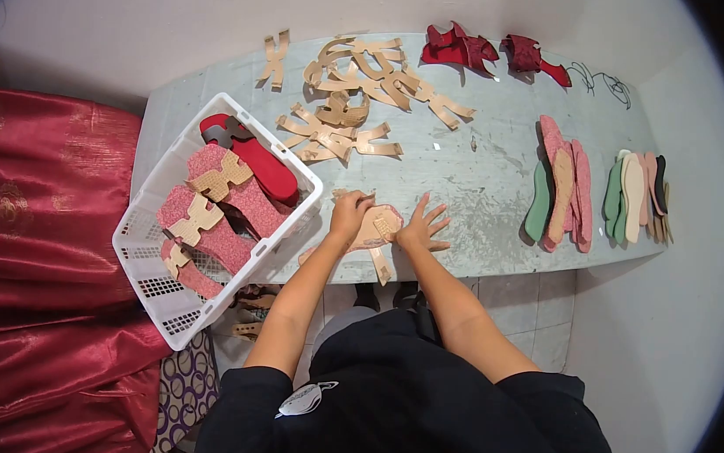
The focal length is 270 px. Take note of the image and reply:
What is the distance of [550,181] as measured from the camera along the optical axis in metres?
0.56

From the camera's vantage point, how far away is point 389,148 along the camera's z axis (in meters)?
0.59

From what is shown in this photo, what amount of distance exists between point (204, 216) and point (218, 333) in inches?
50.09

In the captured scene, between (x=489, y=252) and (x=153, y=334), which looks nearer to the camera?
(x=489, y=252)

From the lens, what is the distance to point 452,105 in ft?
2.00

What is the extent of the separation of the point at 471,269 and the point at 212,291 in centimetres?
62.6

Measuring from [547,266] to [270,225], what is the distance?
668 millimetres

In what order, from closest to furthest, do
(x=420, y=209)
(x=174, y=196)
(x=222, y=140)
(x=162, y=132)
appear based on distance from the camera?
(x=174, y=196) < (x=222, y=140) < (x=420, y=209) < (x=162, y=132)

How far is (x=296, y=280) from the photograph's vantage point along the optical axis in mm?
395

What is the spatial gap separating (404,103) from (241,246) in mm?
497

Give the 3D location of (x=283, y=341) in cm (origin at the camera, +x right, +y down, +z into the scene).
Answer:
(-9.7, 14.6, 31.0)

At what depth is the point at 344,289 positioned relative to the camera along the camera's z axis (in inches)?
50.32

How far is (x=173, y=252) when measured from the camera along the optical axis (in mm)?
566

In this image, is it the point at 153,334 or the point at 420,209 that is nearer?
the point at 420,209

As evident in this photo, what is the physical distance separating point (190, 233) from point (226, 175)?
0.12 meters

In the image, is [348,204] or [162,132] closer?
[348,204]

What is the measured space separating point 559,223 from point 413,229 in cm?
37.6

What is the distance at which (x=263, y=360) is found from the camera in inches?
11.07

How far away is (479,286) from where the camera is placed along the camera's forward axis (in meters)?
1.28

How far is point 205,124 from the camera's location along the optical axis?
0.46m

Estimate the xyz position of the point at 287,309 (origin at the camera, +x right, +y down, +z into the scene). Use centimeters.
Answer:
(-10.2, 11.5, 35.1)

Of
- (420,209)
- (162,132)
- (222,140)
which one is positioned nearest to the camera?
(222,140)

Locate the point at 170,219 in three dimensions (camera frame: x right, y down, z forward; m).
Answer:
(-0.323, -0.015, 0.374)
